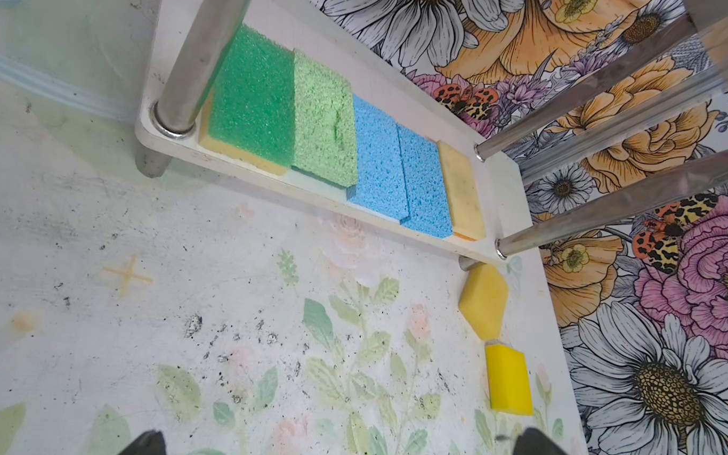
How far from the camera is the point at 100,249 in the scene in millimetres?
249

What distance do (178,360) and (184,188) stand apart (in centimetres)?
13.6

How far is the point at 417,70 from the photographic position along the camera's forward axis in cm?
70.0

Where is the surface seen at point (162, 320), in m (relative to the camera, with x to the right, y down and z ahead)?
(-0.153, 0.066, 0.261)

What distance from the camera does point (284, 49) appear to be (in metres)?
0.33

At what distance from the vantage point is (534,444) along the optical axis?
88 millimetres

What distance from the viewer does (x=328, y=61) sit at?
15.83 inches

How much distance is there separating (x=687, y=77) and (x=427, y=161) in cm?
66.8

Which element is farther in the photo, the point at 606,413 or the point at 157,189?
the point at 606,413

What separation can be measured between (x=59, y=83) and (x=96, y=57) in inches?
1.62

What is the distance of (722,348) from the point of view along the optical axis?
2.124ft

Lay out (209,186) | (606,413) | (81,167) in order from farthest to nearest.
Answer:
(606,413) > (209,186) > (81,167)

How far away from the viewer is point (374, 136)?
15.55 inches

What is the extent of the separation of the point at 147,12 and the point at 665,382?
95.5 centimetres

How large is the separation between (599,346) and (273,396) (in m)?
0.75

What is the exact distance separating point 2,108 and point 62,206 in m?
0.07

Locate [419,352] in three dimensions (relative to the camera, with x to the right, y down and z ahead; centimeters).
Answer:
(6.7, 14.7, 44.5)

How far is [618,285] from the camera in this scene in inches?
30.76

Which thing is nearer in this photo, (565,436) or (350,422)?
(350,422)

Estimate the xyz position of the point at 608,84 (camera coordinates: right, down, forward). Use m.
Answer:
(0.309, -0.168, 0.487)

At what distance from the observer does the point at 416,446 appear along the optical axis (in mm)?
390

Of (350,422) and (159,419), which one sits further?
(350,422)

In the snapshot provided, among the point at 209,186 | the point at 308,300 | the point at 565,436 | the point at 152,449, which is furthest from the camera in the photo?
the point at 565,436
